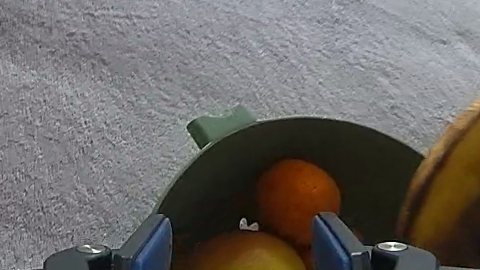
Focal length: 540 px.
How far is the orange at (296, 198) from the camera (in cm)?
26.7
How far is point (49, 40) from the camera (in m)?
0.324
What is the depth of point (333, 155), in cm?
27.5
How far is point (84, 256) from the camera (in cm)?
10.3
